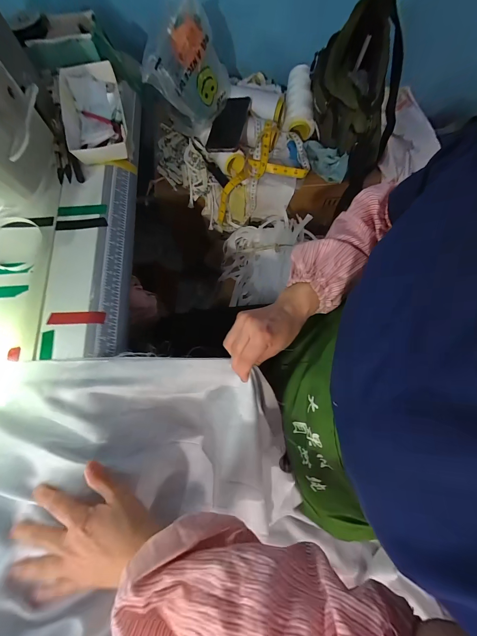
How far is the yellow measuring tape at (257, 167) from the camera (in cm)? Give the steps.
Edge pixels: (219, 225), (295, 166)
True size ≈ 23.3 cm
Apparent size = √((295 - 219)² + (225 - 166)²) = 96 px
Focal length ≈ 260 px
Distance from the camera = focal length · true size / apparent size = 260 · 23.3 / 96 = 63.1 cm
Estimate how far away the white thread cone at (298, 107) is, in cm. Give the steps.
Edge pixels: (302, 64), (302, 140)
True size ≈ 18.2 cm
Apparent size = 140 - 64 = 76 px
Distance from the camera = focal length · true size / apparent size = 260 · 18.2 / 76 = 62.3 cm
